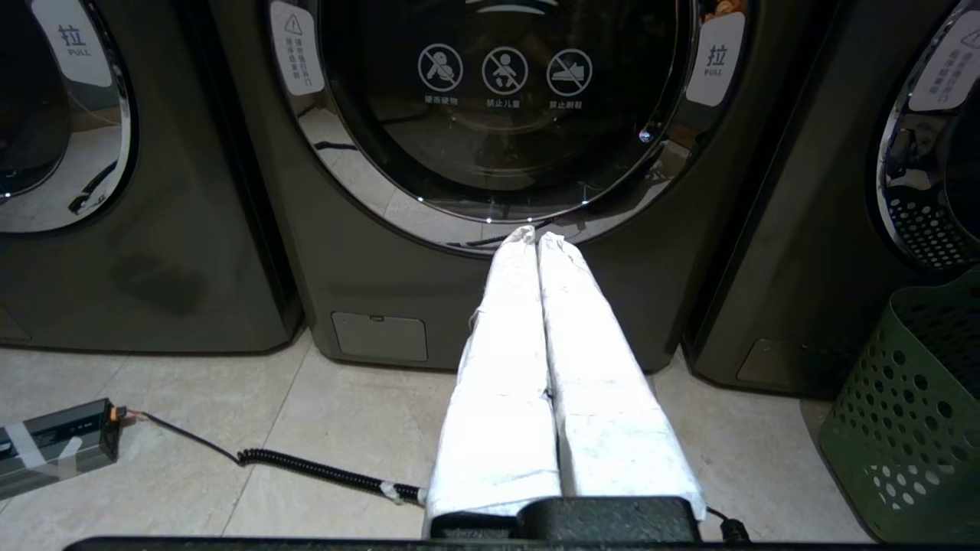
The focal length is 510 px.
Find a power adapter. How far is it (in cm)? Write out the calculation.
Location: (53, 443)
Edges: (51, 413), (69, 478)
Apparent size = sqrt((69 - 51)^2 + (478 - 413)^2) = 67 px
Actual size: about 11.0 cm
Distance from the camera = focal length * actual size / apparent size = 510 * 11.0 / 67 = 83.7 cm
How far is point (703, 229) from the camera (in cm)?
72.6
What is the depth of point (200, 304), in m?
0.87
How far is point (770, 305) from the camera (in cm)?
78.8
